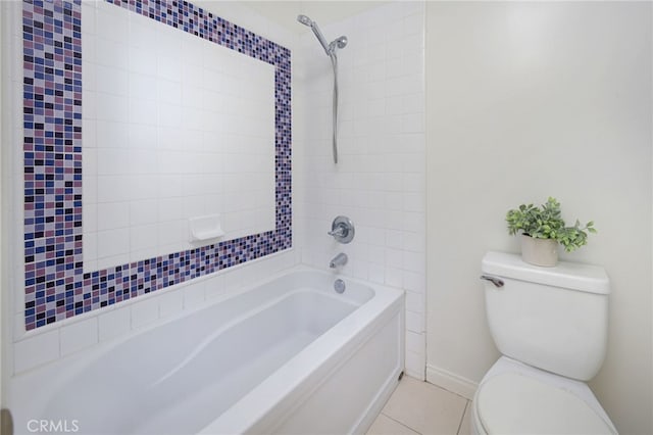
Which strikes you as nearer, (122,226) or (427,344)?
(122,226)

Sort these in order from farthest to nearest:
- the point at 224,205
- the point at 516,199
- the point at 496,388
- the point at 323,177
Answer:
1. the point at 323,177
2. the point at 224,205
3. the point at 516,199
4. the point at 496,388

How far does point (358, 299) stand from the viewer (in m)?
2.04

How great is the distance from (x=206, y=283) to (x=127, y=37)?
3.98 ft

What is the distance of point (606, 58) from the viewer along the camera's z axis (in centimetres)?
136

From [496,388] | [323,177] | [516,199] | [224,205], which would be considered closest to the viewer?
[496,388]

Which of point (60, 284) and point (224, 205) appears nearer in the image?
point (60, 284)

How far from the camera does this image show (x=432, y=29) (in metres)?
1.77

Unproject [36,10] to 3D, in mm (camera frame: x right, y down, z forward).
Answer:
(-1056, -752, 1199)

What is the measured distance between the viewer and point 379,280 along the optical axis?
204cm

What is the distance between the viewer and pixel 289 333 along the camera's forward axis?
2119 mm

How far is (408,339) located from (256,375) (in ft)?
2.92

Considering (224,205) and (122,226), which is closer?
(122,226)

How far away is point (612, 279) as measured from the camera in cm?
139

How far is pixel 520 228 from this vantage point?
1471 mm

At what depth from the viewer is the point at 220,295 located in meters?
1.85

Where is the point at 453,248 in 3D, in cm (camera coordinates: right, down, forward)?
(69, 17, 178)

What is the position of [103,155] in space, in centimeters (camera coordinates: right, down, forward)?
(-93, -26, 138)

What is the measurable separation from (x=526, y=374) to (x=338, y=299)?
107cm

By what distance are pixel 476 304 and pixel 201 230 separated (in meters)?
1.51

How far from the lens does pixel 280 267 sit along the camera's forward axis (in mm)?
2258

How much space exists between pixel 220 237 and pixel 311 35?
1.50m

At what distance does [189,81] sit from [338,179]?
3.36 feet
